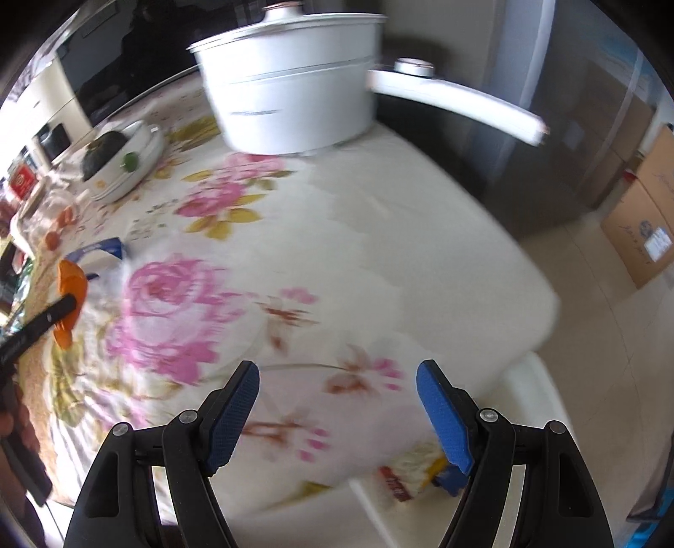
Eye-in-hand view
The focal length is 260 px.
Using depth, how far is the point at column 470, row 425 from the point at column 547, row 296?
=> Around 0.202 m, point to point.
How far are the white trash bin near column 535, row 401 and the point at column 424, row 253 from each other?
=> The distance is about 0.217 m.
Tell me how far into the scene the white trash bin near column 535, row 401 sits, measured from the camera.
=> The camera is 0.215 m from the white trash bin near column 535, row 401.
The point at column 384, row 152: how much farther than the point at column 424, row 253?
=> Roughly 0.069 m farther from the camera.
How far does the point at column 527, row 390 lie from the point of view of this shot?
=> Somewhere near 0.227 m.
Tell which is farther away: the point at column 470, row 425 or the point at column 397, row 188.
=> The point at column 397, row 188 is deeper.
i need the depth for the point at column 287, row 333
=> Estimated at 0.189 m.
